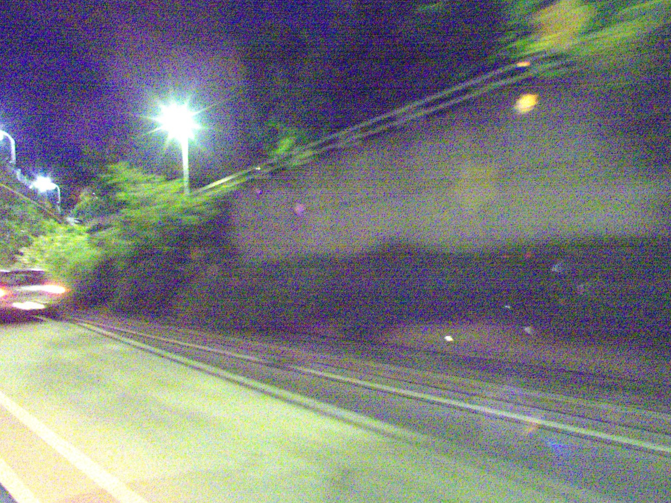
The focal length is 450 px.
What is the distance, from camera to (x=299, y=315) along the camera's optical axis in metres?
7.60

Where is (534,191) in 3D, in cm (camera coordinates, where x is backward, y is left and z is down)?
(-641, -285, -83)

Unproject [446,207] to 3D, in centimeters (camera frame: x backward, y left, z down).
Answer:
(-739, -184, -71)

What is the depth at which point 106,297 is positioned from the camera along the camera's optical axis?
14079 millimetres

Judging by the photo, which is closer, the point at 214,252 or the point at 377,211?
the point at 377,211

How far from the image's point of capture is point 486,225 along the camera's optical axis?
691cm

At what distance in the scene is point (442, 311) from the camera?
620cm

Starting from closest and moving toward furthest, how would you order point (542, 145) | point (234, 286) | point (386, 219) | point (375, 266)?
1. point (542, 145)
2. point (375, 266)
3. point (386, 219)
4. point (234, 286)

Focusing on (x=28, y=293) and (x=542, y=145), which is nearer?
(x=542, y=145)

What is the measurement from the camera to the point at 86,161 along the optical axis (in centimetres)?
5303

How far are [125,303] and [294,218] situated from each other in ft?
19.3

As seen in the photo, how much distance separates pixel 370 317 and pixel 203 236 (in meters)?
6.26

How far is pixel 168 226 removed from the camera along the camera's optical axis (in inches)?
575

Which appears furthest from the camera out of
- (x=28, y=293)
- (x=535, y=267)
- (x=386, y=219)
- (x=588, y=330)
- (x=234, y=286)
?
(x=28, y=293)

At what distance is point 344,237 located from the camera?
8.94m

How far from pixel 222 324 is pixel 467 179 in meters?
5.51

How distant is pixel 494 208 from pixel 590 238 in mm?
1587

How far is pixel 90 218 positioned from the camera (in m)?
55.7

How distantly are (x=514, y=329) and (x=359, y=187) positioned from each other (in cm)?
415

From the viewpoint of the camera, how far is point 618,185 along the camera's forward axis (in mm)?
5720

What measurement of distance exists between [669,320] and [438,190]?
3893 millimetres

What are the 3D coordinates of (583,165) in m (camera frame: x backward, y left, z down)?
(-5.95, -3.30, -1.10)

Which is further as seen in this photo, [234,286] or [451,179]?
[234,286]
